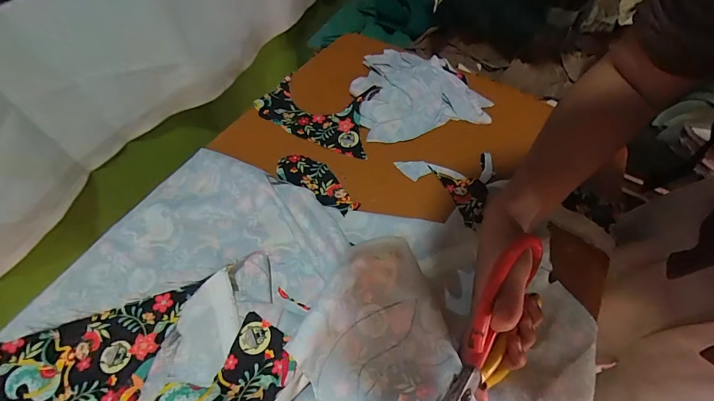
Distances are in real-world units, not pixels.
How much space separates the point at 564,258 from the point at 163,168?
27.32 inches

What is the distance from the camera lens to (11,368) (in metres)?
0.314

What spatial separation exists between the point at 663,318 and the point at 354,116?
0.419m

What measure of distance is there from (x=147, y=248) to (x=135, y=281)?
0.036 meters

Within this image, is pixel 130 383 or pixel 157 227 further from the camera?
pixel 157 227

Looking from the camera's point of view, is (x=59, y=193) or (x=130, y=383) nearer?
(x=130, y=383)

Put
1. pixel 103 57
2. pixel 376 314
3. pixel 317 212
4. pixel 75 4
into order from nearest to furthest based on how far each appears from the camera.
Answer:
pixel 376 314 < pixel 317 212 < pixel 75 4 < pixel 103 57

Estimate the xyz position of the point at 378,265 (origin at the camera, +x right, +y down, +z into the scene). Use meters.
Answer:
(0.020, 0.060, 0.319)

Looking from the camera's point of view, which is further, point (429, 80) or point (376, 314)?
point (429, 80)

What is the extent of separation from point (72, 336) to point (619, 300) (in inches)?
23.13

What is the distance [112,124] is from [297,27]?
417mm

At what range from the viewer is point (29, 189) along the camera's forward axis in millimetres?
465

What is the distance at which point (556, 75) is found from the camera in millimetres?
629

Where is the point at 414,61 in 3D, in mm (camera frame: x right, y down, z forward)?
(88, -215, 538)

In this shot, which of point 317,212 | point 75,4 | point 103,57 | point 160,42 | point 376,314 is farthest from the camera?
point 160,42

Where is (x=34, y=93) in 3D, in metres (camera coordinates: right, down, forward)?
(-0.384, -0.127, 0.414)

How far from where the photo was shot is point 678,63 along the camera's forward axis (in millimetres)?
260

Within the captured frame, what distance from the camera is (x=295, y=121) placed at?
1.596ft

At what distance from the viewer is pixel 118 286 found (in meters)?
0.357

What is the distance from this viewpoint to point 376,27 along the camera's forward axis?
721mm

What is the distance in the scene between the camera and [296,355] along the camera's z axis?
27.5 centimetres

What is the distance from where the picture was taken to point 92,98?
18.53 inches

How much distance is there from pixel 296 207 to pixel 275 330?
12.5 cm
